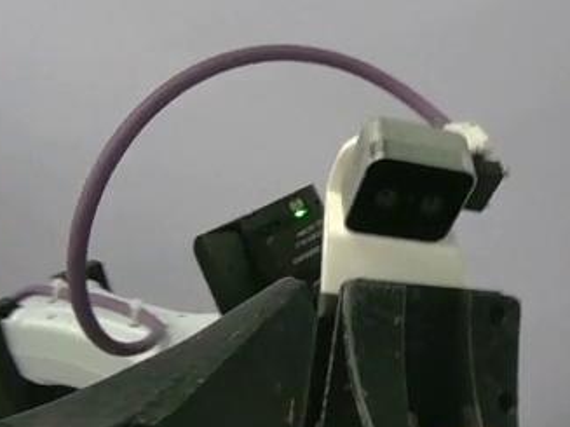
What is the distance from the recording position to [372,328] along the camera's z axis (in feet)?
0.836

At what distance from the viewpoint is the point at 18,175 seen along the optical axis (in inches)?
31.98

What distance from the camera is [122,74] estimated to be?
0.810 meters

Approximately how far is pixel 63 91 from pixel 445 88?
15.57 inches

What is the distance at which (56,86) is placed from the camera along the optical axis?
0.805 m

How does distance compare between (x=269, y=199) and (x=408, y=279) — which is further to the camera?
(x=269, y=199)

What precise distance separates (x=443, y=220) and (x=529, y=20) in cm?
65.4

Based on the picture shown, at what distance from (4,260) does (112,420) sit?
777mm

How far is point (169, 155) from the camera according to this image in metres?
0.823

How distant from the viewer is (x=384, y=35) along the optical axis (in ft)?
2.737

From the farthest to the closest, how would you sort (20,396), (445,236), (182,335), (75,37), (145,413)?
(75,37) → (20,396) → (182,335) → (445,236) → (145,413)

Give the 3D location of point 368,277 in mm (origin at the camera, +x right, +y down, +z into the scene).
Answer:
(31, 24, 279)

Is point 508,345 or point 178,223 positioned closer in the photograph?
point 508,345

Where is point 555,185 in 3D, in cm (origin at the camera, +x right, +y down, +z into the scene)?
(32.9, -3.4, 88.3)

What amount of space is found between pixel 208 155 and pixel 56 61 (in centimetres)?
16.7

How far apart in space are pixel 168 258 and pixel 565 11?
53.5 cm

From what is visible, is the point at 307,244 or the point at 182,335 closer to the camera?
the point at 307,244

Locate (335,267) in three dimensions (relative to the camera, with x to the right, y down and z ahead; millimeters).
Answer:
(19, 20, 283)

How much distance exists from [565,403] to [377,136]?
77.9 centimetres

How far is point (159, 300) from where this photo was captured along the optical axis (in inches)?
33.12

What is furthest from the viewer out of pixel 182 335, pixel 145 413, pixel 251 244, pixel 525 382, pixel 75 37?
pixel 525 382

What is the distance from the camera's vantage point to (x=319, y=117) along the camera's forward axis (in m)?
0.837

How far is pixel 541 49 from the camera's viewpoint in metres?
0.858
